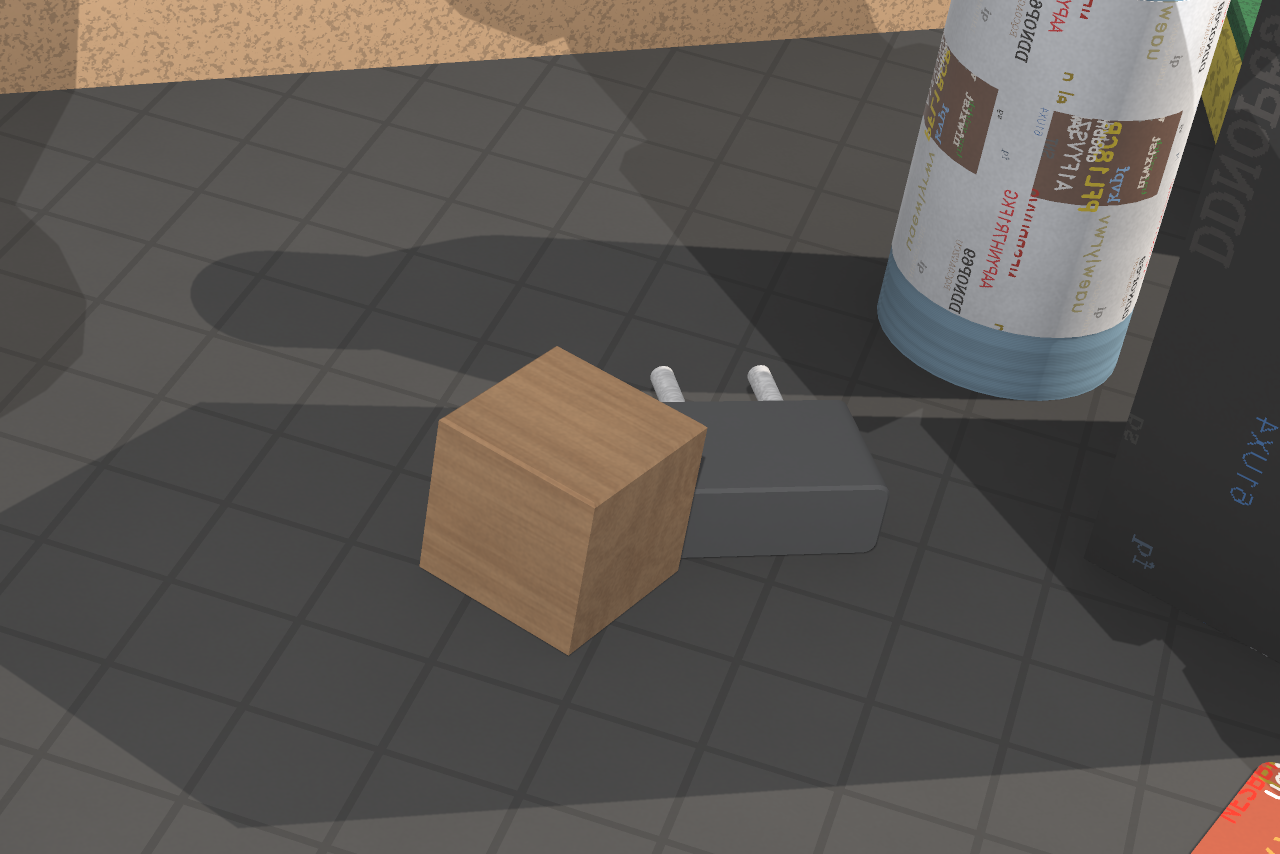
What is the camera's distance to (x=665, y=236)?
54.2 centimetres

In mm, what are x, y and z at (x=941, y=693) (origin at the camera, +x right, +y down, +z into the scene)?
(50, 44, 436)

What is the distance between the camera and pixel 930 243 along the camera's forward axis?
50.4 centimetres

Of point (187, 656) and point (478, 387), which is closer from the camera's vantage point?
point (187, 656)

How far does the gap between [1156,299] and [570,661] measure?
18.4 centimetres

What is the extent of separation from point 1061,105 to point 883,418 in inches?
2.71

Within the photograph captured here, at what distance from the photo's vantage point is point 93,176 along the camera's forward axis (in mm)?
527

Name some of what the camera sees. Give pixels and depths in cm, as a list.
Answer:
- block (560, 497): 41.5 cm

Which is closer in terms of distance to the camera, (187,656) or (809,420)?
(187,656)

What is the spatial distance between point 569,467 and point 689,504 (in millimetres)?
32

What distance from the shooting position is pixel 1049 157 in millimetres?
481

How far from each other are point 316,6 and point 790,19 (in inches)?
4.70

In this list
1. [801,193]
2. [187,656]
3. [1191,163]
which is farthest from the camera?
[1191,163]

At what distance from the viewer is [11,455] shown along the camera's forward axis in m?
0.450

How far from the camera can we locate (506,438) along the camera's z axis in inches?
16.60

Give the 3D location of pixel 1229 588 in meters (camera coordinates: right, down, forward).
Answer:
(0.103, 0.028, 0.456)

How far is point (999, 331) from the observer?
504 mm

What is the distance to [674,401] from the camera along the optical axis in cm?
47.7
